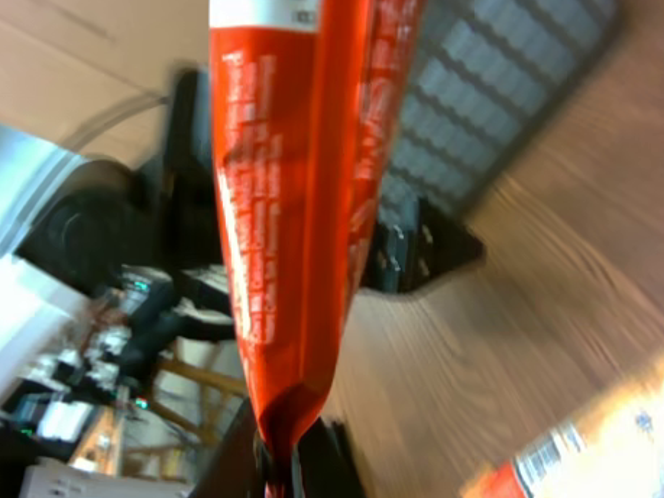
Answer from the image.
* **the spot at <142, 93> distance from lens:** 909 mm
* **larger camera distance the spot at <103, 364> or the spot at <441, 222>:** The spot at <103, 364>
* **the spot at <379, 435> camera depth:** 563 mm
